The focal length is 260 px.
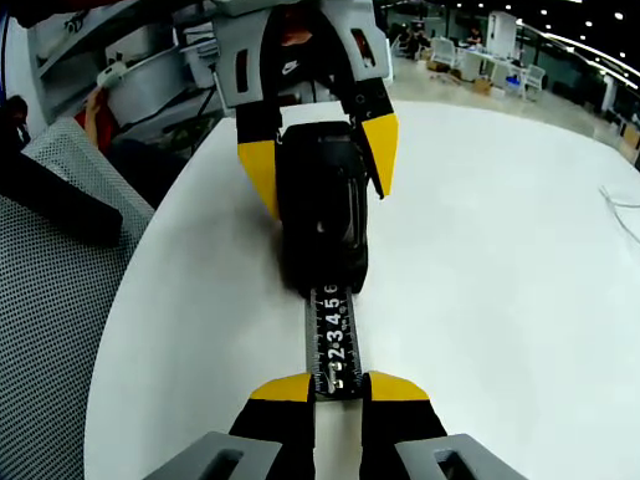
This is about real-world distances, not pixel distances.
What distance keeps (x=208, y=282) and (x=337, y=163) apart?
0.122 meters

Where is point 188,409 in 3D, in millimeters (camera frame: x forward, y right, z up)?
(112, -76, -94)

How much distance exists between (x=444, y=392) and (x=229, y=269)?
0.156 metres

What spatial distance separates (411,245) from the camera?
175mm

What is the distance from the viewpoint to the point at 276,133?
0.135 m

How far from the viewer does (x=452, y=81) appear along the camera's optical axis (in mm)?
3190

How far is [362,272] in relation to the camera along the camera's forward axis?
0.147 metres

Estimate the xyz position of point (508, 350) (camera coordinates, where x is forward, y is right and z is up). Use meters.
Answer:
(0.114, 0.108, -0.064)

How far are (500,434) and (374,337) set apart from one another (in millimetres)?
93

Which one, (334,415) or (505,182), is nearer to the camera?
(334,415)

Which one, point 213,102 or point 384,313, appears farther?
point 213,102

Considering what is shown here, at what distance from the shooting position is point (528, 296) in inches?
5.25

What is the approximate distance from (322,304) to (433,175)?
0.166 meters

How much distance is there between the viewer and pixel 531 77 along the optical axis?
8.945ft

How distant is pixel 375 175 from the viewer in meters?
0.141

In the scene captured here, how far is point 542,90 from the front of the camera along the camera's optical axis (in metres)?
2.886

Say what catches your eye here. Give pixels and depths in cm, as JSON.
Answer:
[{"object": "blade", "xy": [333, 337], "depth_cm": 12.8}]

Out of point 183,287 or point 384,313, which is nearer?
point 384,313
